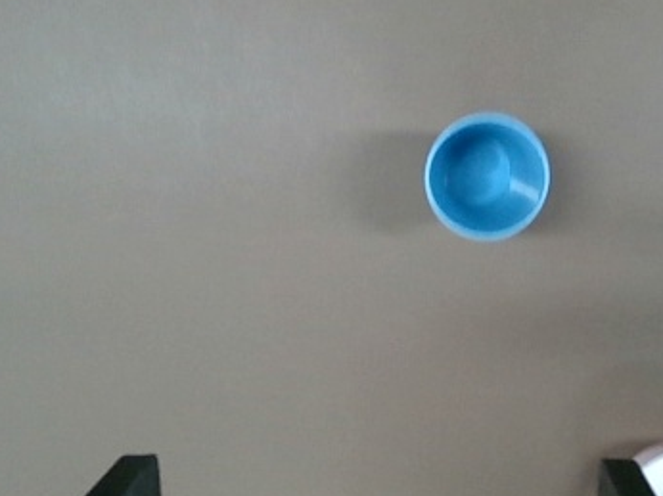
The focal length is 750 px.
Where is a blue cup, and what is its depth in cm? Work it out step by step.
Location: (489, 171)
Endpoints: (487, 112), (487, 240)
Span in the image = 240 - 112 = 128 px
Actual span ≈ 9.7 cm
Depth = focal length * actual span / span in the image = 750 * 9.7 / 128 = 56.8 cm
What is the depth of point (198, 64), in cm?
59.8
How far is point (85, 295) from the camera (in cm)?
61.7
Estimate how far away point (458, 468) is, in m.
0.634
